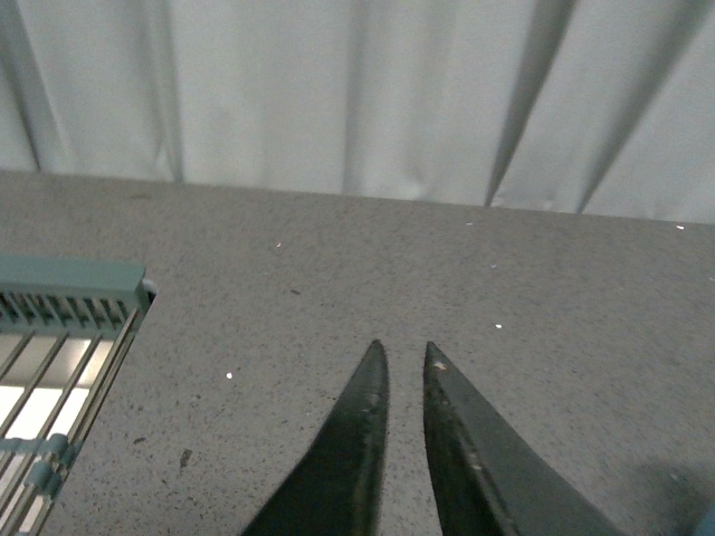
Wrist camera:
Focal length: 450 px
Which is the more distant of the spot at pixel 209,417 and the spot at pixel 480,171?
Answer:
spot at pixel 480,171
By what amount is the spot at pixel 171,91 deeper than the spot at pixel 440,439 in m?
Answer:
0.424
Estimate depth: the spot at pixel 546,227. (in m)
Answer:
0.560
Find the depth of the spot at pixel 117,136. (in m)
Answer:
0.541
Has the spot at pixel 474,509 got more than 0.03 m of space between it and the camera? True or false?
Answer:
true
What's the distance between the spot at pixel 117,136 and the spot at pixel 209,417 in m?
Answer:
0.388
